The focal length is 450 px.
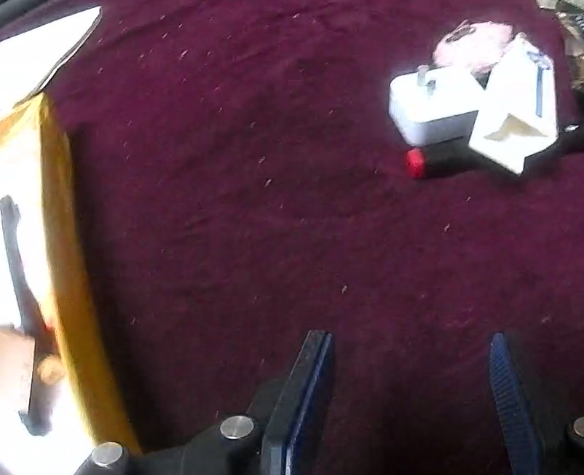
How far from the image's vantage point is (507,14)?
312 millimetres

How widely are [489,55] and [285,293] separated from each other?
0.623 ft

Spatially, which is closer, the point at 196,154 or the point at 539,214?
the point at 539,214

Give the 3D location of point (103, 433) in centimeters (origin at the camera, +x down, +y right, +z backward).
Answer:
(6.9, -7.3, -14.3)

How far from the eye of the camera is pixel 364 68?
286 mm

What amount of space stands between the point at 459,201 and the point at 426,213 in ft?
0.061

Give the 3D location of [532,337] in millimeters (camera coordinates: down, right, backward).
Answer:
(44, 99, -165)

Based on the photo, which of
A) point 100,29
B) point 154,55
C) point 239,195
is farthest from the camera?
point 100,29

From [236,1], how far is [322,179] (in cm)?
25.2

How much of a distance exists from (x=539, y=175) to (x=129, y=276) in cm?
22.3

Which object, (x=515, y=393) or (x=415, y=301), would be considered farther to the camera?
(x=415, y=301)

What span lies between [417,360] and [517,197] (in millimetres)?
102

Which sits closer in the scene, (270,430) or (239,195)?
(270,430)

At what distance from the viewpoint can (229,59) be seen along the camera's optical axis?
0.319 metres

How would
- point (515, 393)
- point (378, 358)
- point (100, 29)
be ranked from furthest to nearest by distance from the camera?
point (100, 29), point (378, 358), point (515, 393)

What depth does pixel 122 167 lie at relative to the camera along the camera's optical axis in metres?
0.271

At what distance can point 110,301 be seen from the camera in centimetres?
21.5

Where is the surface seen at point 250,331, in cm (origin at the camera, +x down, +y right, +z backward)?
(4.0, -1.9, -19.3)

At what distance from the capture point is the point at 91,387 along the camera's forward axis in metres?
0.157

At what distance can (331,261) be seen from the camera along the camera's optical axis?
0.675ft

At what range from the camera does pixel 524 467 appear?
6.2 cm

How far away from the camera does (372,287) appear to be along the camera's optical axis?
0.194 metres

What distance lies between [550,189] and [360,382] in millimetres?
141
